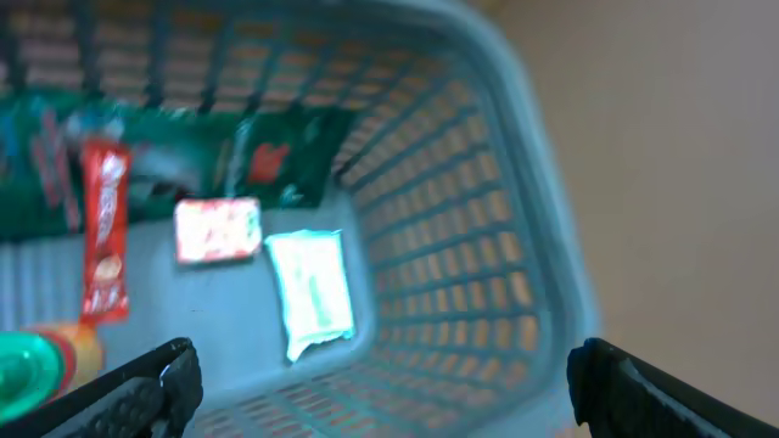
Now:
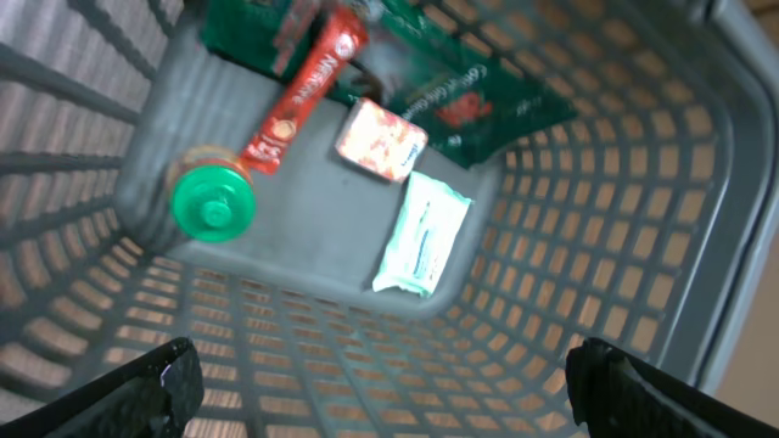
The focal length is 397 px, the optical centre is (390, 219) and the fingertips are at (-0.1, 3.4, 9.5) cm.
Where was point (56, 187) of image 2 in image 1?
out of view
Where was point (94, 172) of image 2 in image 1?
out of view
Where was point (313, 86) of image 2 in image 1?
[109, 218]
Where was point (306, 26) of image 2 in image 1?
[66, 172]
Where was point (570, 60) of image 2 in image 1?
[303, 76]
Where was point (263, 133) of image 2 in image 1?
[91, 283]
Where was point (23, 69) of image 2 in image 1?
out of view
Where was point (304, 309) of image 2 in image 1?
[226, 424]
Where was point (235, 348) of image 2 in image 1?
out of view
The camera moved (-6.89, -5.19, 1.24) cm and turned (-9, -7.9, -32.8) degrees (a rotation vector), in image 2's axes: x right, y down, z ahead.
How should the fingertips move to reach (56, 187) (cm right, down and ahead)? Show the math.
Match in image 1: out of view, so can't triangulate
Depth: about 19.9 cm
Right of the camera: about -17.0 cm
Down from the camera: about -1.6 cm
Offset = (right, down, depth) - fingertips = (-17.0, -1.6, 19.9) - (-0.1, 3.4, 9.5) = (-16.9, -5.0, 10.4) cm
If I closed now, would that point be between the fingertips? no
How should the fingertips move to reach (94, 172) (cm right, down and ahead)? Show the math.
Match in image 1: out of view, so can't triangulate
Depth: about 24.5 cm
Right of the camera: about -18.6 cm
Down from the camera: about -3.0 cm
Offset = (right, down, depth) - fingertips = (-18.6, -3.0, 24.5) - (-0.1, 3.4, 9.5) = (-18.5, -6.4, 15.0) cm
If I closed now, would that point be between the fingertips? no
